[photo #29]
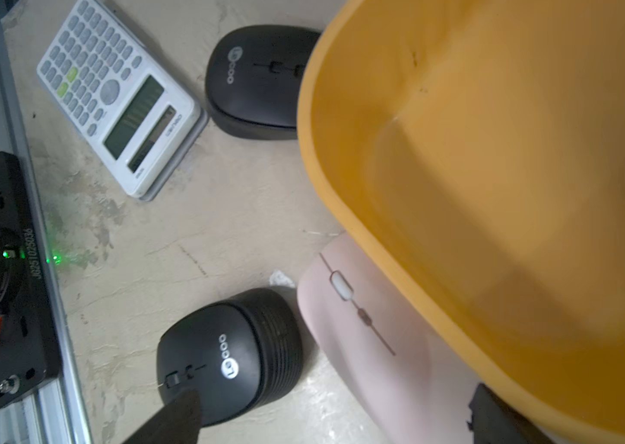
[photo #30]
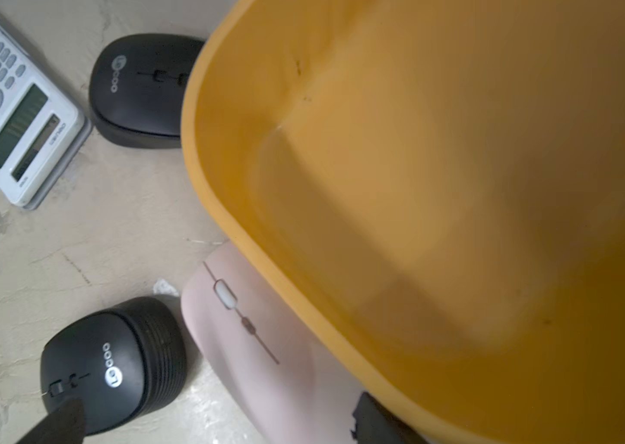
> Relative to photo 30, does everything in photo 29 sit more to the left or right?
right
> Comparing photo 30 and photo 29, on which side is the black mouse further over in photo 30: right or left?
left
